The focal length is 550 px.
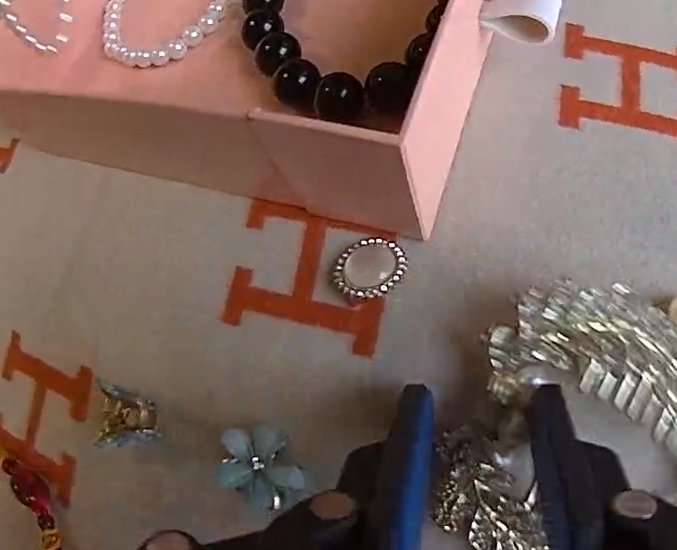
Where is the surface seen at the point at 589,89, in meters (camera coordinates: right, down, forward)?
(0.076, -0.058, 0.149)

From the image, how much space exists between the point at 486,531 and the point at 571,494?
1.84 inches

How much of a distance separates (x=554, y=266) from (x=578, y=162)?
3.3 cm

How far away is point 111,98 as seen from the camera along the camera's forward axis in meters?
0.13

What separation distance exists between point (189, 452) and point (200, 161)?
0.08 m

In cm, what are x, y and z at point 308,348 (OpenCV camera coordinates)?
(-0.8, 1.9, 14.5)

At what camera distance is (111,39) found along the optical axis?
20.1 cm

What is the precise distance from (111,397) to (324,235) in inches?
2.99

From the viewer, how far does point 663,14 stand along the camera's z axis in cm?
15.3

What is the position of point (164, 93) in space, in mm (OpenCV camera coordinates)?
(-67, -64, 186)

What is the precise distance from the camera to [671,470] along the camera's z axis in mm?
111

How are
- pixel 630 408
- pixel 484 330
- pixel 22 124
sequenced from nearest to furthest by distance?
pixel 630 408
pixel 484 330
pixel 22 124

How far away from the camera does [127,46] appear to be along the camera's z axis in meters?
0.20

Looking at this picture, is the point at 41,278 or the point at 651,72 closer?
the point at 651,72

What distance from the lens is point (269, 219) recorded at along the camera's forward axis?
16.1 centimetres

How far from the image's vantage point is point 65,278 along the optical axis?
175mm

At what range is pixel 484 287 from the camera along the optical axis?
0.14 m

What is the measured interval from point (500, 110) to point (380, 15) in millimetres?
58

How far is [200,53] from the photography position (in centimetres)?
18.9

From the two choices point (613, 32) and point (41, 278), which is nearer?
point (613, 32)

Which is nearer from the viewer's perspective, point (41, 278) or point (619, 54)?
point (619, 54)

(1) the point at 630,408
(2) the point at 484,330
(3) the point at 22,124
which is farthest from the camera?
(3) the point at 22,124

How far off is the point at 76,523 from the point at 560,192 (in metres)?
0.18
